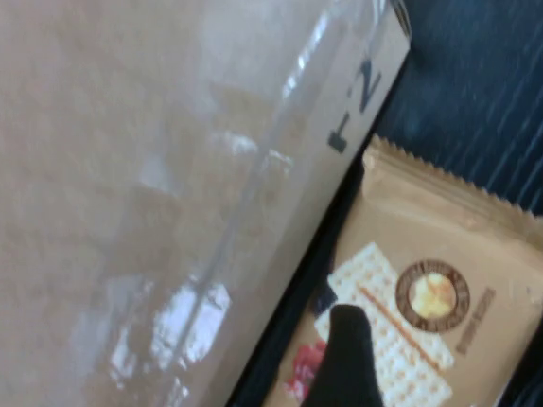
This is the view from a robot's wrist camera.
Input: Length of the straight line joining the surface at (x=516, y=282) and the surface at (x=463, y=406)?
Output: About 3 centimeters
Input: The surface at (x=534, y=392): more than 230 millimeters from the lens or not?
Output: No
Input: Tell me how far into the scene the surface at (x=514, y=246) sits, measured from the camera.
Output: About 13 centimeters
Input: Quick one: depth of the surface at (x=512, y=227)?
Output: About 13 centimeters
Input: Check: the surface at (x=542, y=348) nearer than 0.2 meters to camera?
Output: Yes
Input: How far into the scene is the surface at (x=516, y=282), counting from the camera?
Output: About 13 centimeters
